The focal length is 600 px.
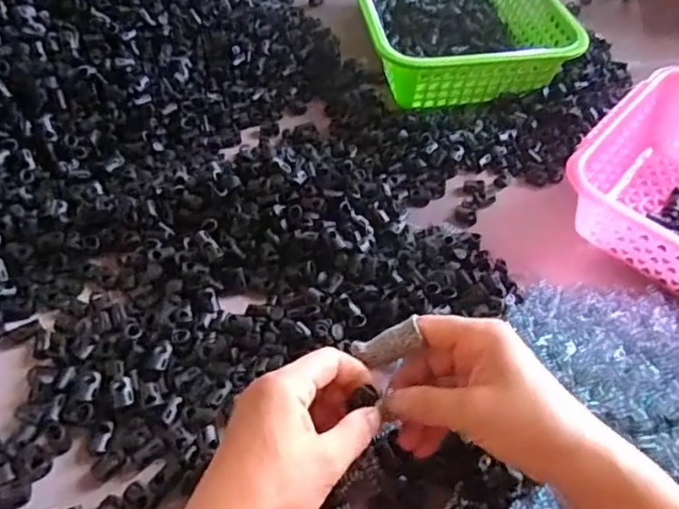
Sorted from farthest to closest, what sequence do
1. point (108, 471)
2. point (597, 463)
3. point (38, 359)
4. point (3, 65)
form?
point (3, 65)
point (38, 359)
point (108, 471)
point (597, 463)

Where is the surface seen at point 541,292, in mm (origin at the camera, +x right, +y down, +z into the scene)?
(161, 29, 470)

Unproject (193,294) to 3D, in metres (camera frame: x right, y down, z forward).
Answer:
(-0.107, 0.029, 0.460)

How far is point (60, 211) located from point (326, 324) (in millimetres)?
239

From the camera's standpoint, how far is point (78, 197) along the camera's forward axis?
1.688ft

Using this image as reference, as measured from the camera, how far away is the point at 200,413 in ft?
1.331

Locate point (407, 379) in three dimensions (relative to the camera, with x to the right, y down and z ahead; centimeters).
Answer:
(4.3, 7.7, 37.3)

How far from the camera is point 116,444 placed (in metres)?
0.395

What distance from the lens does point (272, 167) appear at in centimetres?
51.8

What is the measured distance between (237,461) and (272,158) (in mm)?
290

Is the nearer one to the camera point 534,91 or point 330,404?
point 330,404

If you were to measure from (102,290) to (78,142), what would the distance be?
161 mm

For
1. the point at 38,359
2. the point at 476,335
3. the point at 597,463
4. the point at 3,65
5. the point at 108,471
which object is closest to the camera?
the point at 597,463

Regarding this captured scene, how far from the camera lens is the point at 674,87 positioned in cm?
54.5

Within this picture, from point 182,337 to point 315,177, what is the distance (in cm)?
17.5

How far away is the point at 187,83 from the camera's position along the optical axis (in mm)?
605

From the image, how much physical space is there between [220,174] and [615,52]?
24.79 inches

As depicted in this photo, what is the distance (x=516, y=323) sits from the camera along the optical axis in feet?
1.448

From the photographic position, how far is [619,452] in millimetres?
317

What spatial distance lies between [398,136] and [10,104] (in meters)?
0.347

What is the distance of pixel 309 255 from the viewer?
479 millimetres

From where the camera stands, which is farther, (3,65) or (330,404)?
(3,65)
